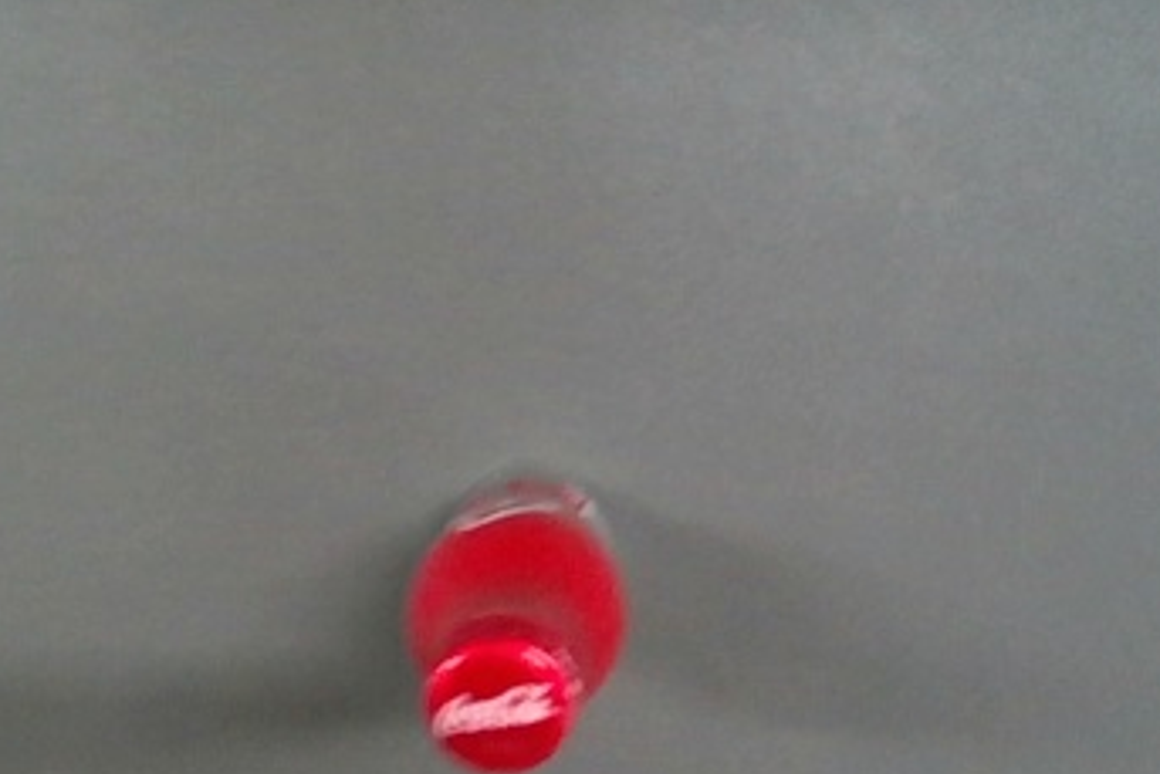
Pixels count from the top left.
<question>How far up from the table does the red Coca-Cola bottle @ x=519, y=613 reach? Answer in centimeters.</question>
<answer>15.3 centimetres.</answer>
